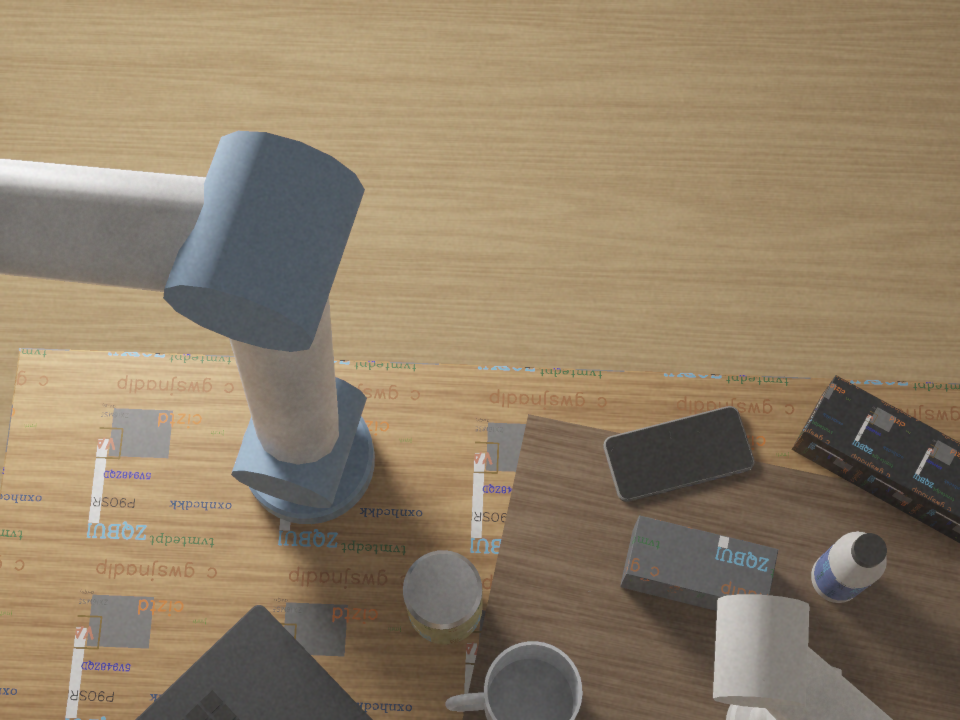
The distance from the camera to the bottle at (849, 566) is 1.5 meters.
The range from the camera to the mug at (527, 686) is 1.6 meters.
Between pixel (259, 350) and the phone at (678, 454), the lens is nearest to pixel (259, 350).
